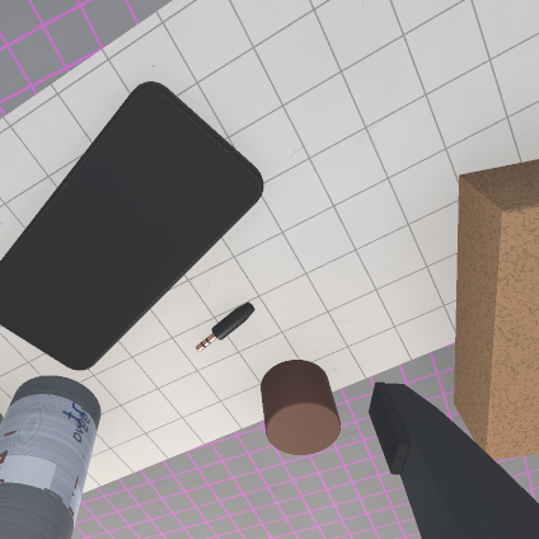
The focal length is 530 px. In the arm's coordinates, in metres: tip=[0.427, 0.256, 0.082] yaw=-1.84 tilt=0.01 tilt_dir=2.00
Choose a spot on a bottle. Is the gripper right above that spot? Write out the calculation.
Bottle: pixel (28, 487)
Where the gripper would land: (181, 210)
Offset right in the picture ≈ -0.064 m
Offset up in the picture ≈ -0.103 m
Picture right, in the arm's axes = (cos(yaw), sin(yaw)) = (cos(-1.84), sin(-1.84)) = (-0.266, -0.964)
Picture up, in the arm's axes = (-sin(yaw), cos(yaw)) = (0.964, -0.266)
Move = offset right × picture right + offset up × picture up = -0.064 × (-0.266, -0.964) + (-0.103) × (0.964, -0.266) = (-0.082, 0.089) m
Target = tip + move = (0.427, 0.256) + (-0.082, 0.089) = (0.345, 0.345) m
Length of the move = √((-0.082)² + 0.089²) = 0.121 m
Lined up (within 0.02 m)? 0.121 ≥ 0.02, so no
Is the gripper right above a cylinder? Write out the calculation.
Cylinder: pixel (299, 408)
Where the gripper would land: (181, 210)
Offset right in the picture ≈ 0.056 m
Offset up in the picture ≈ -0.091 m
Picture right, in the arm's axes = (cos(yaw), sin(yaw)) = (cos(-1.84), sin(-1.84)) = (-0.266, -0.964)
Picture up, in the arm's axes = (-sin(yaw), cos(yaw)) = (0.964, -0.266)
Move = offset right × picture right + offset up × picture up = 0.056 × (-0.266, -0.964) + (-0.091) × (0.964, -0.266) = (-0.103, -0.030) m
Target = tip + move = (0.427, 0.256) + (-0.103, -0.030) = (0.324, 0.226) m
Length of the move = √((-0.103)² + (-0.030)²) = 0.107 m
Lined up (within 0.02 m)? 0.107 ≥ 0.02, so no
